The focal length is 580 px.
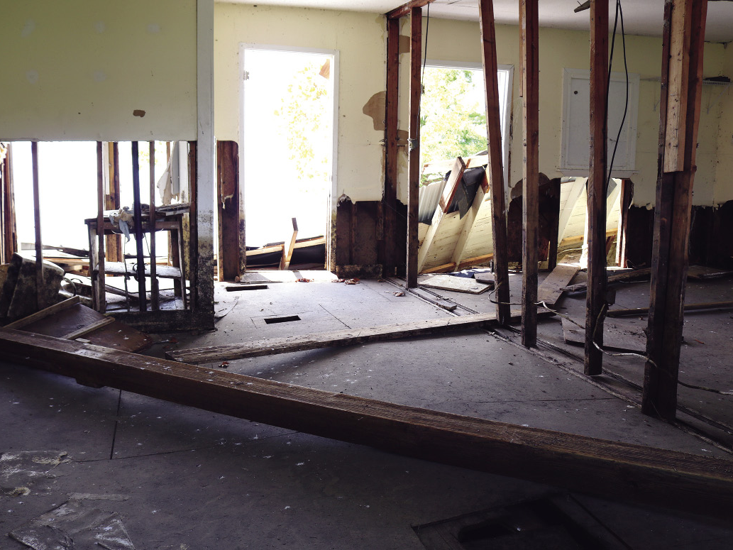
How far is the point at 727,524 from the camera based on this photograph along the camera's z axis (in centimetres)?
206

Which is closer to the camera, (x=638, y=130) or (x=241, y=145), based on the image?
(x=241, y=145)

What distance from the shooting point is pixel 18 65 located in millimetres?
3962

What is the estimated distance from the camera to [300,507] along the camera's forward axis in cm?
211

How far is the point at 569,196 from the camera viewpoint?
30.2 ft

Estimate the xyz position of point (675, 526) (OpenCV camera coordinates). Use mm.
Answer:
(1090, 888, 2056)

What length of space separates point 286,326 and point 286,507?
272 centimetres

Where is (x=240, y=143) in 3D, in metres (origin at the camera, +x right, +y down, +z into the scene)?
(-1.46, -1.52, 6.64)

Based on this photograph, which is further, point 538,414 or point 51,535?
point 538,414

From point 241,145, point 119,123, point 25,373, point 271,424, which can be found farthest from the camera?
point 241,145

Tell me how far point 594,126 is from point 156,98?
3.02 m

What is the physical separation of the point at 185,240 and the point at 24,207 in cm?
416

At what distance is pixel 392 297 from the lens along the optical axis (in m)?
6.17

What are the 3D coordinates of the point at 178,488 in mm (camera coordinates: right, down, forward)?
(-725, 824, 2219)

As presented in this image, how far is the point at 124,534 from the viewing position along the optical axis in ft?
6.27

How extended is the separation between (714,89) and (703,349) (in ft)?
19.0

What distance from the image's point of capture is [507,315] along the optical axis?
15.8 ft

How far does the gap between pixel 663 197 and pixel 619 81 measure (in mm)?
6017

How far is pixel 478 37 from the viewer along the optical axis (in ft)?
23.9

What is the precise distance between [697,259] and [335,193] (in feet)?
18.1

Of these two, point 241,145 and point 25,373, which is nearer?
point 25,373

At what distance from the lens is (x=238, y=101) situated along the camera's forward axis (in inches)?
257

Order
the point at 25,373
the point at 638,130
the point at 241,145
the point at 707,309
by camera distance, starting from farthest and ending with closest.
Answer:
the point at 638,130 > the point at 241,145 > the point at 707,309 > the point at 25,373
